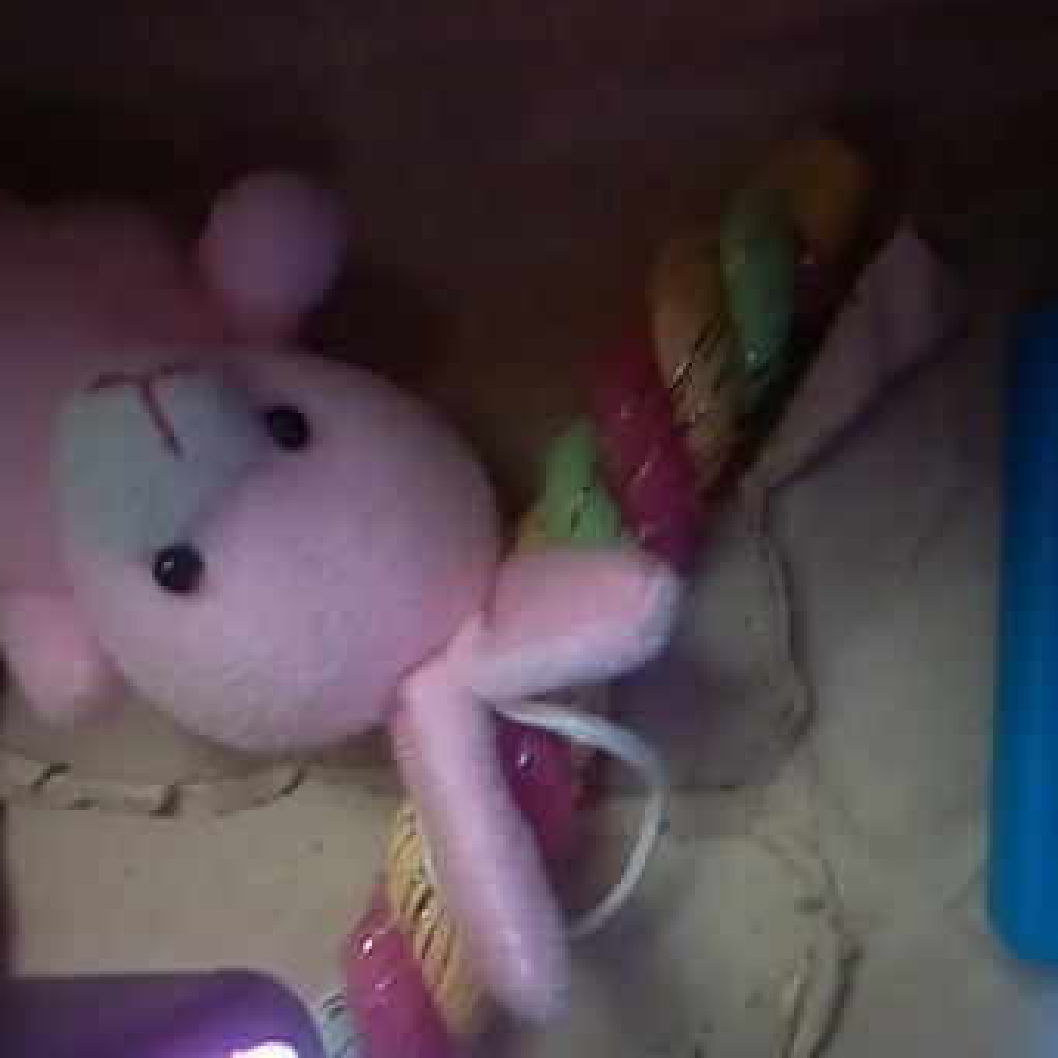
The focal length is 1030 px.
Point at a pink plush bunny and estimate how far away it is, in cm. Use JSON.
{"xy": [200, 513], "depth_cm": 9.1}
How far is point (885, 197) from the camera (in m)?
0.118
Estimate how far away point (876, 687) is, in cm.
12.2
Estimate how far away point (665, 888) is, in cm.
12.6
